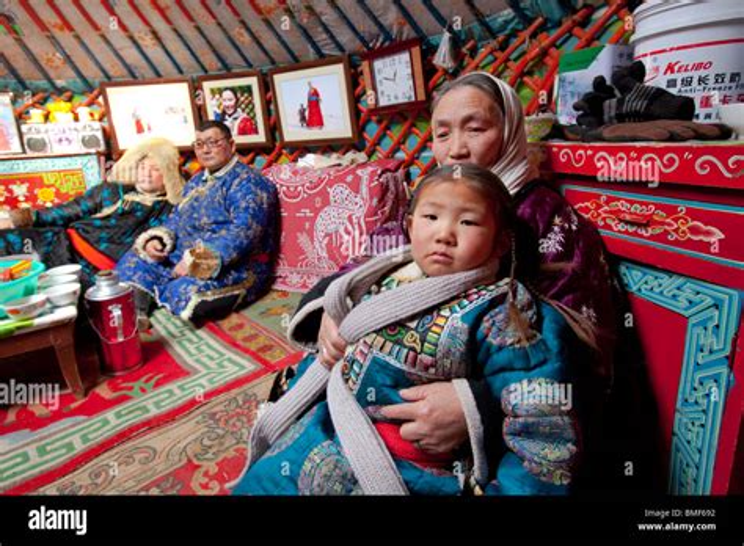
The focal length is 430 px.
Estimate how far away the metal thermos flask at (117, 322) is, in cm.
149.9
